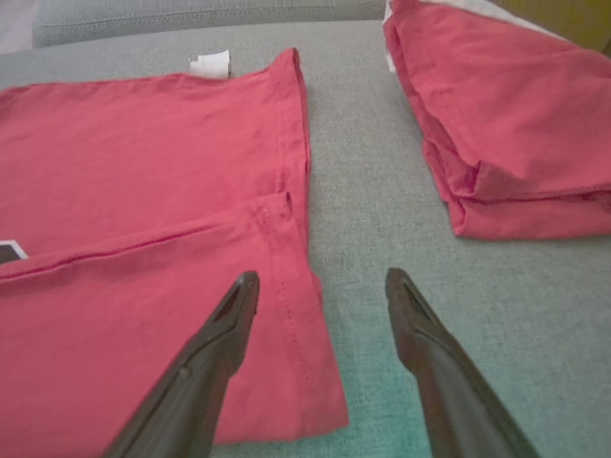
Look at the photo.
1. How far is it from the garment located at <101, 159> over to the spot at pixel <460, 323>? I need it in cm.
roughly 21.1 cm
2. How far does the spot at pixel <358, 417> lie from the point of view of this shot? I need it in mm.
That's 115 mm.
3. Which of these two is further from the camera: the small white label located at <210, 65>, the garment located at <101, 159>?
My answer is the small white label.
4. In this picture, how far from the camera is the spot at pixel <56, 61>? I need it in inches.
It's 10.8 in away.
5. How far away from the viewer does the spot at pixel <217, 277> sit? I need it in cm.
That's 13.9 cm.
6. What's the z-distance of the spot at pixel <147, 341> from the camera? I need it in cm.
Somewhere near 12.5 cm.
